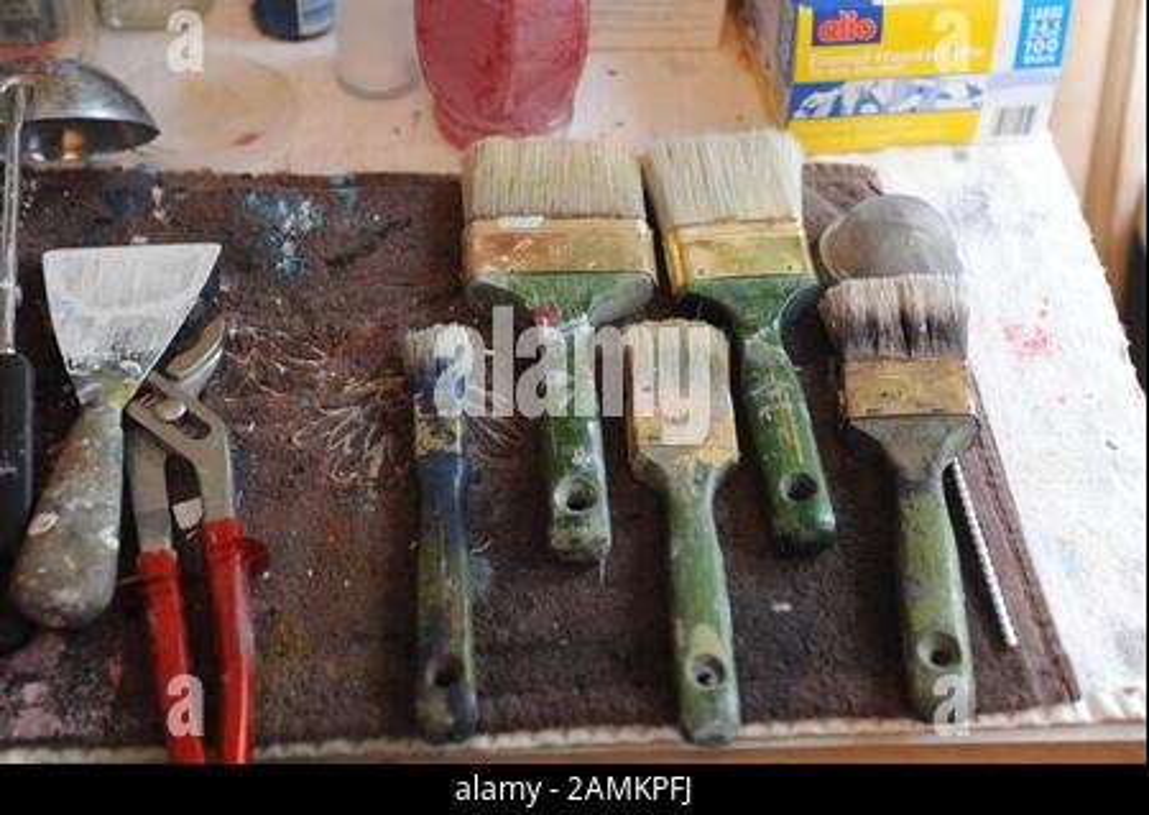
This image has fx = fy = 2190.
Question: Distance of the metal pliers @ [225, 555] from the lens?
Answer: Around 98 centimeters.

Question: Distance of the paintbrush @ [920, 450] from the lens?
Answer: Around 102 centimeters.

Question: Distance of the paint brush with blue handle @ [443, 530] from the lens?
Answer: Around 99 centimeters.

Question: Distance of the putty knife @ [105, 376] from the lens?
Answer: Around 104 centimeters.

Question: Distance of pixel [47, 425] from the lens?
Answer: Around 105 centimeters.

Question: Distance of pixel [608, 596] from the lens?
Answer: Around 100 centimeters.

